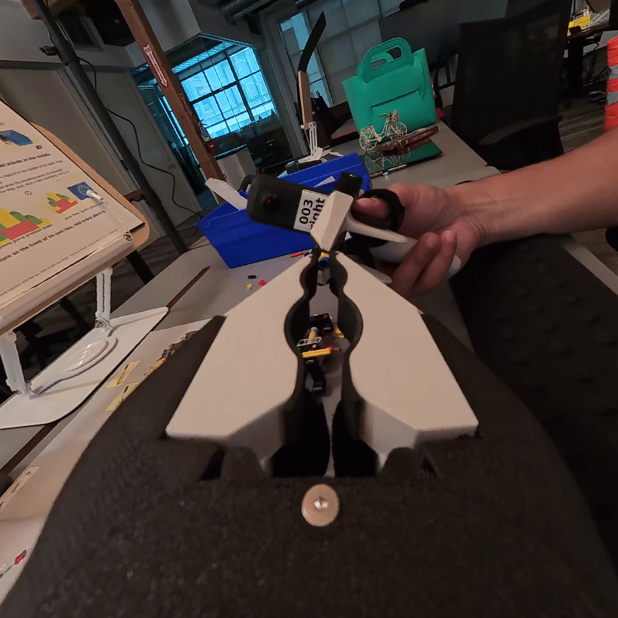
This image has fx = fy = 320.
The stand at (60, 288) has a depth from the camera of forty centimetres.
The surface at (195, 14) has a depth from the camera of four hundred fifty-one centimetres.
The surface at (613, 379) has a depth from the camera of seventeen centimetres.
The surface at (8, 415) has a depth from the camera of forty-five centimetres.
